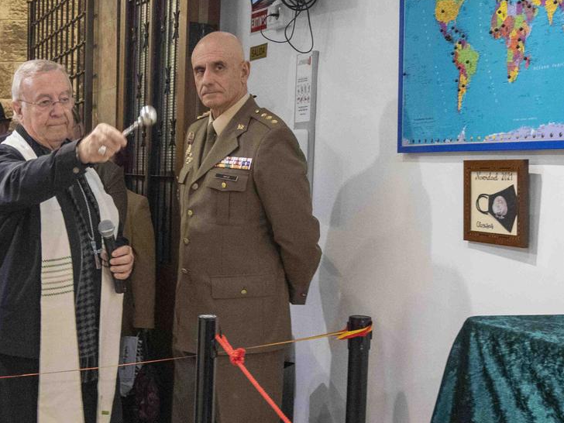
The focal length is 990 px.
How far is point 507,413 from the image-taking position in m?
2.18

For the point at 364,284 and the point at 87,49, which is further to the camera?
the point at 87,49

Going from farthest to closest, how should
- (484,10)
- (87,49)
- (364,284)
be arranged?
1. (87,49)
2. (364,284)
3. (484,10)

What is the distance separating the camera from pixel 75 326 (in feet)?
10.3

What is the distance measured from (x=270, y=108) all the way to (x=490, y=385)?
2240 millimetres

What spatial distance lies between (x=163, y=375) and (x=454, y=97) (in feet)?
7.33

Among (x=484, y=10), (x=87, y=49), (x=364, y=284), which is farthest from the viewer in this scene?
(x=87, y=49)

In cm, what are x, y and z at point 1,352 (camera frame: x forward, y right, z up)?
(304, -89, -45)

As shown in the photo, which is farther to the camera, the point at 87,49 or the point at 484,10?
the point at 87,49

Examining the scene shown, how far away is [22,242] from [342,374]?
137 cm

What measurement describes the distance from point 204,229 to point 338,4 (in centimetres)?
102

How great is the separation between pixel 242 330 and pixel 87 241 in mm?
607

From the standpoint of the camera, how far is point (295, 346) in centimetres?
403

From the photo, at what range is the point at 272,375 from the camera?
341cm

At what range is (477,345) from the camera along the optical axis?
2276 mm

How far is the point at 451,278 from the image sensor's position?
123 inches

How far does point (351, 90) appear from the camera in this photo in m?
3.67

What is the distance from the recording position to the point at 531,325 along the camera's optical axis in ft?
7.49

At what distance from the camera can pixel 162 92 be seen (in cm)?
456

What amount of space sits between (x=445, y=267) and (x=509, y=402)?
100 cm

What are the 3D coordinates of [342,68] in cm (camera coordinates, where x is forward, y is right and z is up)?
(373, 21, 52)

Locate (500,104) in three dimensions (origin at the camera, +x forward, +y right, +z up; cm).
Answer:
(289, 59, 29)
